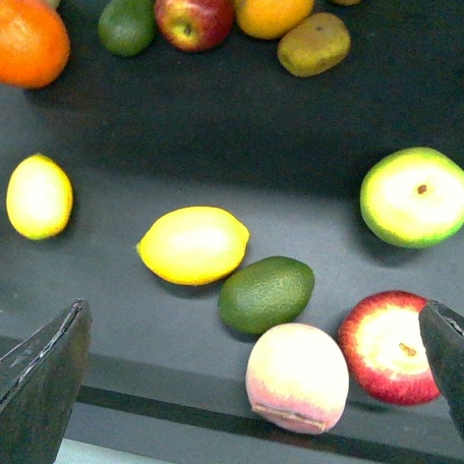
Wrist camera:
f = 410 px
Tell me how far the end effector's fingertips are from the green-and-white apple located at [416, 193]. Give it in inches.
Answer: About 10.1 in
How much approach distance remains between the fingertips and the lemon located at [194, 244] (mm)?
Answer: About 194 mm
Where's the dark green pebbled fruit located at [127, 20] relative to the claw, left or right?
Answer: Left
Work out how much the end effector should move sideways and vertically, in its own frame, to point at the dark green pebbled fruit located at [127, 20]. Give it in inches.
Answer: 4.1 in to the left and 1.7 in up
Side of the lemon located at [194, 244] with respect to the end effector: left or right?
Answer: Left
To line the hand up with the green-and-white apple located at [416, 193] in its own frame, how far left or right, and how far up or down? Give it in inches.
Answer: 5.6 in to the right and 2.5 in down
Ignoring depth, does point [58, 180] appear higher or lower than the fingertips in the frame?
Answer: Higher
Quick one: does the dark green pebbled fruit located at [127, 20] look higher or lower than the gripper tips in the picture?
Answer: Higher
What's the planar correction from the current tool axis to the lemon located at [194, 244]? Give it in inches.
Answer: 1.1 in to the left and 4.1 in down
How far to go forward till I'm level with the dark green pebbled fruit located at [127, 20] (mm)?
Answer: About 393 mm
